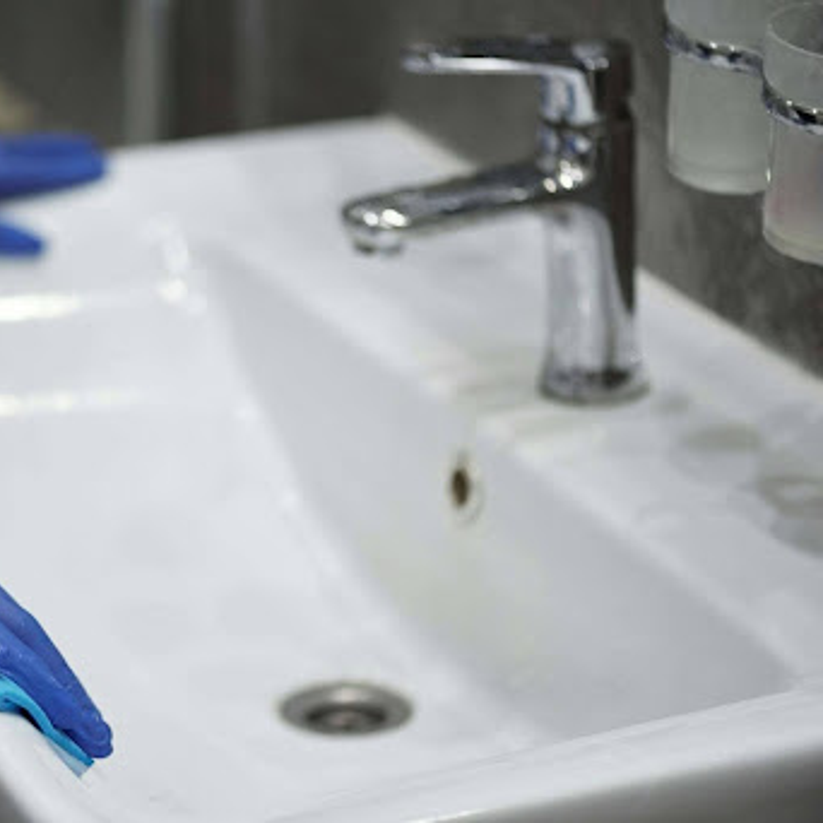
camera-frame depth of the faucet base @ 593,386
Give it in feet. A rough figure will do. 5
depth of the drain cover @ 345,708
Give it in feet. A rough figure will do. 5
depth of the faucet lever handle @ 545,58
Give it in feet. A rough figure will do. 5
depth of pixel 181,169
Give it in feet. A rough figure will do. 6
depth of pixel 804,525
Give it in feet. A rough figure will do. 4
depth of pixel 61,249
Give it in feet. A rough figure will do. 6
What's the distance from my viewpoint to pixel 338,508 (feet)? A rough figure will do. 5
